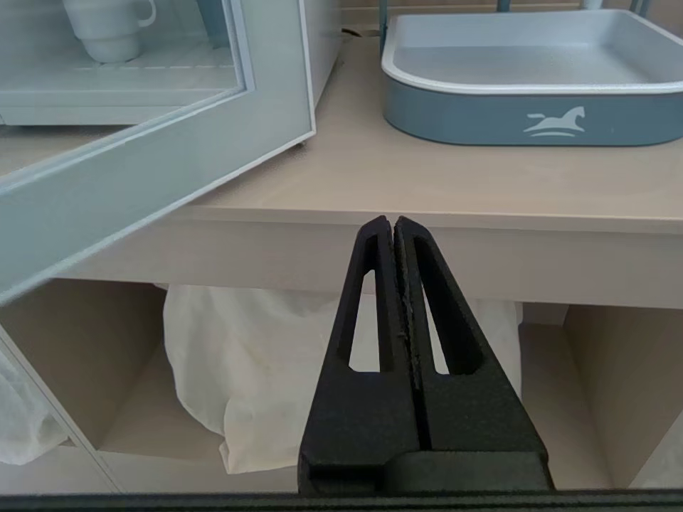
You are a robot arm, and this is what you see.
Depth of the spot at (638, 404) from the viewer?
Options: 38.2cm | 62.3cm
62.3cm
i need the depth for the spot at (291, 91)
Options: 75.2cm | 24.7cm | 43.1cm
43.1cm
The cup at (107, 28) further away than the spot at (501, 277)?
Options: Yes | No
Yes
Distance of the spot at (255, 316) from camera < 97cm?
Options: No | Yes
Yes
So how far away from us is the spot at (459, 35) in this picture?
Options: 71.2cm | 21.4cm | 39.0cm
71.2cm
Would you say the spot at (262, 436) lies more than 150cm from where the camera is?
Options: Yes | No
No
